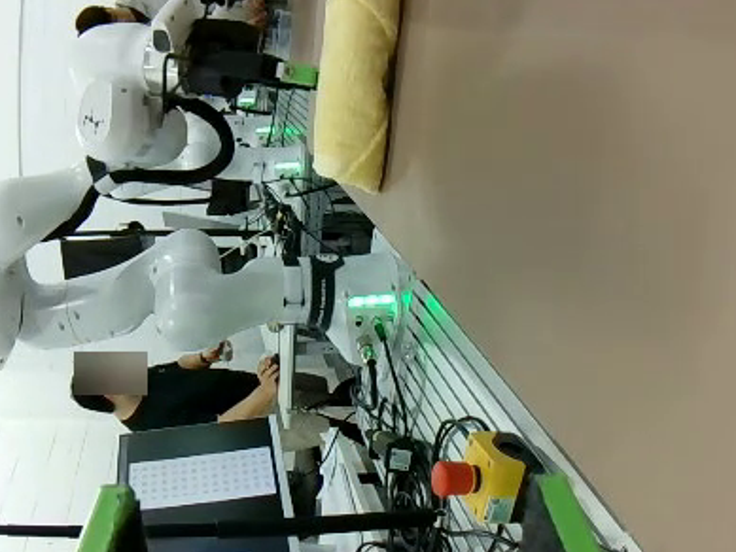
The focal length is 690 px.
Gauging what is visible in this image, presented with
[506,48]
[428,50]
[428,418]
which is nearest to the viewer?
[506,48]

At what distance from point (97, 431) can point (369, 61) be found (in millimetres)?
4466

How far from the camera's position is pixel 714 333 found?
0.865 feet

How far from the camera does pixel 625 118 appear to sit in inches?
12.90

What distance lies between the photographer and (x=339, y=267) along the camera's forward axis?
3.696ft

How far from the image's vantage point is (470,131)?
522 millimetres

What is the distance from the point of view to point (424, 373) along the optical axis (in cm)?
100.2

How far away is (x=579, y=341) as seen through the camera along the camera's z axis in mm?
367

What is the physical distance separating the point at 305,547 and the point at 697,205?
1228 millimetres

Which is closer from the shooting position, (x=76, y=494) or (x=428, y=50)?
(x=428, y=50)

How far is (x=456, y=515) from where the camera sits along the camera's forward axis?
2.845ft

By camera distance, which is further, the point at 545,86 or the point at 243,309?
the point at 243,309

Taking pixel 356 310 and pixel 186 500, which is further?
pixel 186 500

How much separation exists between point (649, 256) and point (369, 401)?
0.93 m

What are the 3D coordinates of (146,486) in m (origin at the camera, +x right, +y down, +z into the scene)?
(-0.454, 0.430, 1.314)

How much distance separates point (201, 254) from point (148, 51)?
1.231ft

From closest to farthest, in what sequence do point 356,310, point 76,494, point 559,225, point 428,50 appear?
point 559,225, point 428,50, point 356,310, point 76,494

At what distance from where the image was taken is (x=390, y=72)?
0.72 meters

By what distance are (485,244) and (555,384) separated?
13.7 centimetres

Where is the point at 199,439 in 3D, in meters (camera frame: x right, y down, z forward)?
(-0.368, 0.356, 1.442)

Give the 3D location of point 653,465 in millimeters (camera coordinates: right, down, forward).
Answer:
(135, 87, 296)

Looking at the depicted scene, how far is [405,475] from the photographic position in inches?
39.57

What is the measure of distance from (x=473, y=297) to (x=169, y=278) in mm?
626
